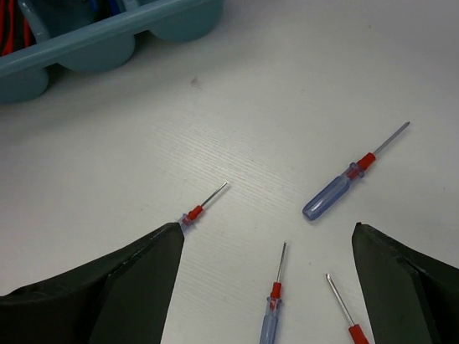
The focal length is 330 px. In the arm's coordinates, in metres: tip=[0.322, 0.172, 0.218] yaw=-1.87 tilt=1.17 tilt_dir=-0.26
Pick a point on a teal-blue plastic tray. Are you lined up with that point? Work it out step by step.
Teal-blue plastic tray: at (181, 13)
Spot straight below the gripper: (284, 265)
Offset right in the picture ≈ -0.113 m
Offset up in the picture ≈ 0.280 m
Picture right, in the arm's axes = (cos(yaw), sin(yaw)) = (cos(-1.87), sin(-1.87)) = (-0.295, -0.956)
Picture up, in the arm's axes = (-sin(yaw), cos(yaw)) = (0.956, -0.295)
Move = offset right * picture right + offset up * picture up = -0.113 * (-0.295, -0.956) + 0.280 * (0.956, -0.295) = (0.301, 0.025) m
Target = tip + move = (0.322, 0.172) + (0.301, 0.025) = (0.623, 0.197) m
Length of the move = sqrt(0.301^2 + 0.025^2) = 0.302 m
Lined up (within 0.02 m)? 0.302 >= 0.02, so no
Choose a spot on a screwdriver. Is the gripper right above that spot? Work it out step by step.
Screwdriver: at (339, 185)
Spot straight below the gripper: (284, 265)
Offset right in the picture ≈ 0.062 m
Offset up in the picture ≈ 0.083 m
Picture right, in the arm's axes = (cos(yaw), sin(yaw)) = (cos(-1.87), sin(-1.87)) = (-0.295, -0.956)
Picture up, in the arm's axes = (-sin(yaw), cos(yaw)) = (0.956, -0.295)
Move = offset right * picture right + offset up * picture up = 0.062 * (-0.295, -0.956) + 0.083 * (0.956, -0.295) = (0.061, -0.084) m
Target = tip + move = (0.322, 0.172) + (0.061, -0.084) = (0.383, 0.088) m
Length of the move = sqrt(0.061^2 + (-0.084)^2) = 0.104 m
Lined up (within 0.02 m)? 0.104 >= 0.02, so no
